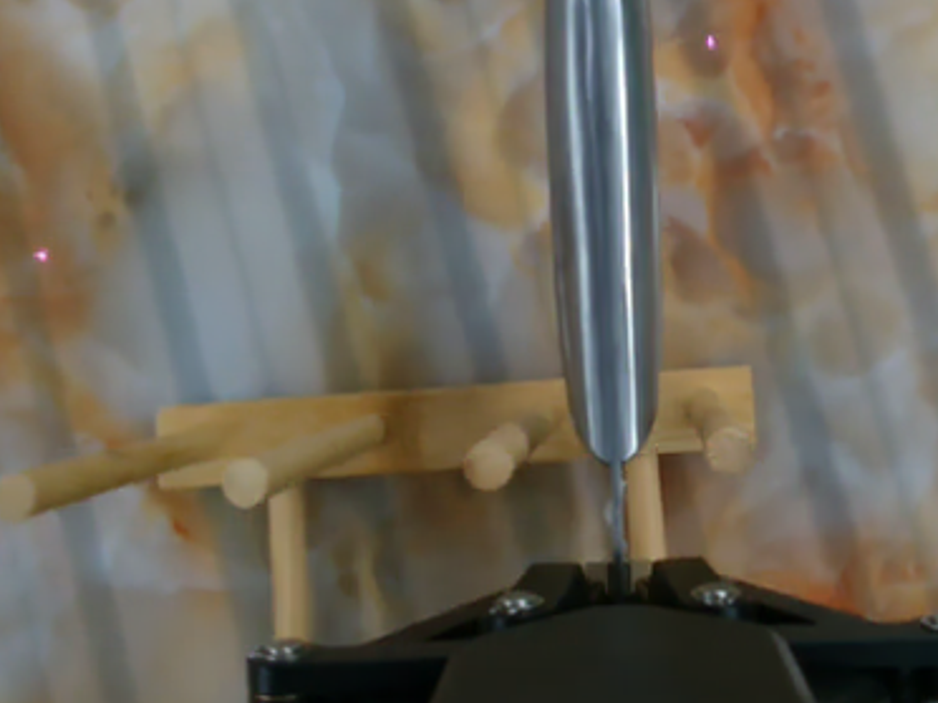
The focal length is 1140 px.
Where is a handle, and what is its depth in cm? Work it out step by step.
Location: (598, 31)
Edge pixels: (549, 170), (655, 166)
Size in pixels = √((655 − 549)² + (170 − 166)²) = 106 px
Real size ≈ 1.5 cm
Distance = focal length × real size ÷ size in pixels = 1140 × 1.5 ÷ 106 = 16.1 cm
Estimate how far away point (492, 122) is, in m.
0.319
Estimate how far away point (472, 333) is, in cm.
31.7
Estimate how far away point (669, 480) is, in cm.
31.3
